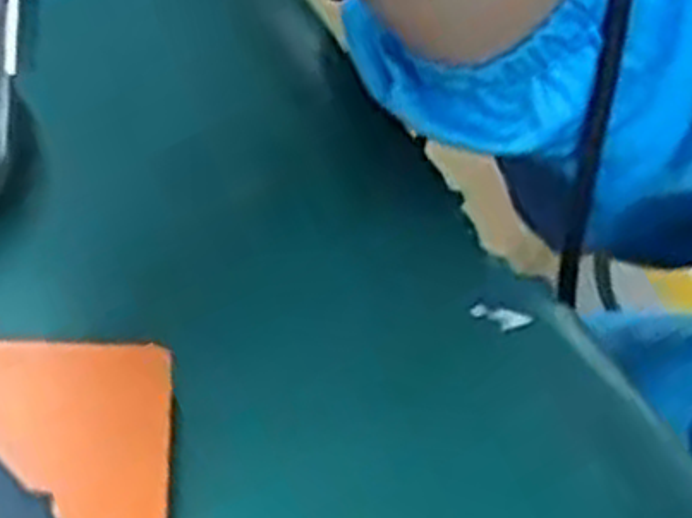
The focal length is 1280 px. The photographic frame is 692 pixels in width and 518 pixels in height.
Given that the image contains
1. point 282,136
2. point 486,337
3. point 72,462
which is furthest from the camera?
point 282,136

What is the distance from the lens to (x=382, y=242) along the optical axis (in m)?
0.36

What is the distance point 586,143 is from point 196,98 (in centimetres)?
11.1

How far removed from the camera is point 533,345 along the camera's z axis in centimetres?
33.0

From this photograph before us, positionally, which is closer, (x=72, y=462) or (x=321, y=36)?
(x=72, y=462)

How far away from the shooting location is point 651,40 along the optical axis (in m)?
0.34

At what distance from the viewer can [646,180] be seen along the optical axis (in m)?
0.37

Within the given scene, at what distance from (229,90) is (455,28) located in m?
0.08

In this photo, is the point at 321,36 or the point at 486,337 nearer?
the point at 486,337

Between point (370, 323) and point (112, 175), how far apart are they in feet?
0.27

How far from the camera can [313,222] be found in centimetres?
36.2

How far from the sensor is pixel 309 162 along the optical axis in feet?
1.22

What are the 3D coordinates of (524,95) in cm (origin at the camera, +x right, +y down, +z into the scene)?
(4.6, -4.3, 34.3)

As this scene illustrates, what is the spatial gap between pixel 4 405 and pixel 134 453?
0.03m

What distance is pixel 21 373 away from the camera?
0.29m

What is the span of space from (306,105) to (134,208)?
6.4 cm

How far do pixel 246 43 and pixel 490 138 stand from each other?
8.3 centimetres

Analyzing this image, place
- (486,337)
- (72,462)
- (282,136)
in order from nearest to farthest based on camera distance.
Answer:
(72,462) < (486,337) < (282,136)

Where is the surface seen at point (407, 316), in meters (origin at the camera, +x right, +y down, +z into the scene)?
(0.016, 0.015, 0.339)

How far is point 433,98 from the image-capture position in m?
0.35

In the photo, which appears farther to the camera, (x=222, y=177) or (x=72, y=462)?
(x=222, y=177)

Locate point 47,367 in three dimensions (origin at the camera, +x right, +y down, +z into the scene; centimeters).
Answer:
(-6.8, 2.5, 29.0)

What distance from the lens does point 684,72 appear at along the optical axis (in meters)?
0.36
